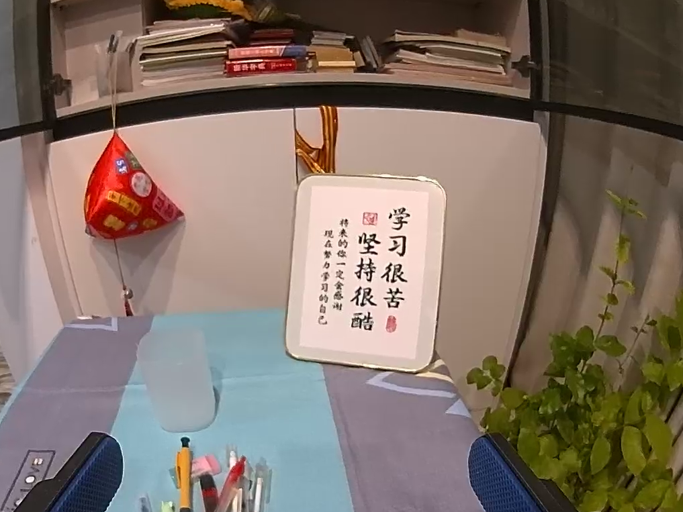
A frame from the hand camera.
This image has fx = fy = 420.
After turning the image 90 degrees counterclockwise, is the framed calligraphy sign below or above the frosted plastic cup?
Above

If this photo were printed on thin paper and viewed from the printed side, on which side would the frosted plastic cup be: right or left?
Left

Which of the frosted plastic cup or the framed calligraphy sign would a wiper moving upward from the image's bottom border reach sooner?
The frosted plastic cup

